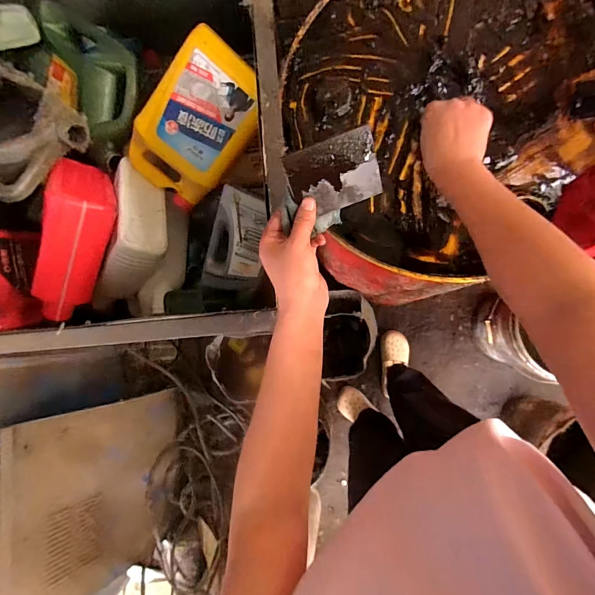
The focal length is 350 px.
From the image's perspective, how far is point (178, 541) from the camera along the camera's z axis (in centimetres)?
125.9

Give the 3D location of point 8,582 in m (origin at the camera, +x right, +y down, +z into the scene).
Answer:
(-0.698, 0.688, 0.849)

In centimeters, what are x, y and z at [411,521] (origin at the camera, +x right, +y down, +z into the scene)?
(8.5, 16.7, 26.2)

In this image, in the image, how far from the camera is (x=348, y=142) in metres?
0.361

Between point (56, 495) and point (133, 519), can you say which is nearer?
point (56, 495)

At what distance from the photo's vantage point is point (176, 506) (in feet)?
4.322

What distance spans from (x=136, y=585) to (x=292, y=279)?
67.13 inches

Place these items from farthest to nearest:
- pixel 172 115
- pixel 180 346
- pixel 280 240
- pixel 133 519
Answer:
pixel 180 346, pixel 133 519, pixel 172 115, pixel 280 240

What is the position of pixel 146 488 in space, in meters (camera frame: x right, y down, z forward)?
(-0.519, 0.654, 1.204)

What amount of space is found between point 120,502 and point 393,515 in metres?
1.159

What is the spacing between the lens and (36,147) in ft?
1.942

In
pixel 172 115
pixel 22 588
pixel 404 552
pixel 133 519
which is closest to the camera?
pixel 404 552

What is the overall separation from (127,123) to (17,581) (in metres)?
1.112

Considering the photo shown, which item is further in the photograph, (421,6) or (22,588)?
(22,588)

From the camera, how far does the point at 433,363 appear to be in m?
1.377

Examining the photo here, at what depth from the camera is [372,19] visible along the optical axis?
579mm

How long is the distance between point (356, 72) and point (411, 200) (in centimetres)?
23.3

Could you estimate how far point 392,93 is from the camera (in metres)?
0.570

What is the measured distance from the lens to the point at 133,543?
1.155 meters

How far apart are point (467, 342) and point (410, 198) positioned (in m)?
0.972

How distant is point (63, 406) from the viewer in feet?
3.723

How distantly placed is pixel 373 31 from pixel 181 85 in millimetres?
339

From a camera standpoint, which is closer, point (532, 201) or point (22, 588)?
point (532, 201)
